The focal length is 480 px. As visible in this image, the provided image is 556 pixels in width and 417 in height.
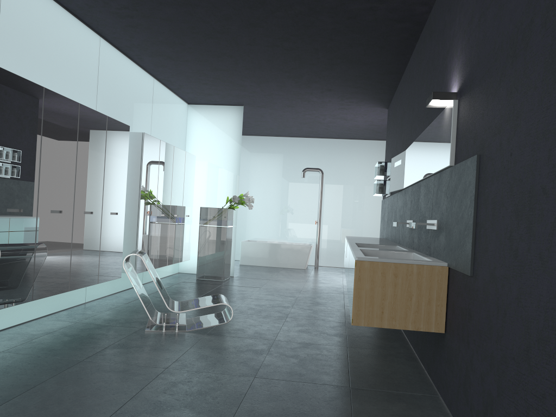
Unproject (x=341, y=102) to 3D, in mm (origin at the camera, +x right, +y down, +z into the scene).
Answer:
(1296, -2379, 9862)

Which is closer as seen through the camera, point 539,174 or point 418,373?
point 539,174

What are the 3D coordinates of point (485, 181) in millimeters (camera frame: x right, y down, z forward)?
(1299, -237, 3010)

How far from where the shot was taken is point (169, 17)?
6.03m

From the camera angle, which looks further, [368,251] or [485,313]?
[368,251]

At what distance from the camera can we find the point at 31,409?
3.20 meters

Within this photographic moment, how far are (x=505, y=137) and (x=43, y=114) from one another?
4.39m

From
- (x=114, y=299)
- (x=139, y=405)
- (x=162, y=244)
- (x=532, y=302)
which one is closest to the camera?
(x=532, y=302)

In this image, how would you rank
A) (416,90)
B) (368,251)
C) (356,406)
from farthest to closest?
1. (416,90)
2. (368,251)
3. (356,406)

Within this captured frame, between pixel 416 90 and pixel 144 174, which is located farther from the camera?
pixel 144 174

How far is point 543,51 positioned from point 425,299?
84.4 inches

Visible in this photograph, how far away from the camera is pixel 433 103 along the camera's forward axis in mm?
4092

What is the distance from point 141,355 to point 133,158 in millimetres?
3884

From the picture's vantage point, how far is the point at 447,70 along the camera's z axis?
435cm

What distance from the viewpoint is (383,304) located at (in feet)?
12.7

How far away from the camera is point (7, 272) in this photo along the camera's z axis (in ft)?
15.0

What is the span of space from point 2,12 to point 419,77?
15.4ft

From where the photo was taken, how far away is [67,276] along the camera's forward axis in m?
5.60

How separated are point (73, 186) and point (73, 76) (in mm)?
1577

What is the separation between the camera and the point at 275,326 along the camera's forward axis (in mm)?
6067

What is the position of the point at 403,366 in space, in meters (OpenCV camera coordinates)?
(1.21, 1.43, 4.64)

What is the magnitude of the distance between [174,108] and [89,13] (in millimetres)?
3893

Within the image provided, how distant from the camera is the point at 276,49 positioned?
22.7ft
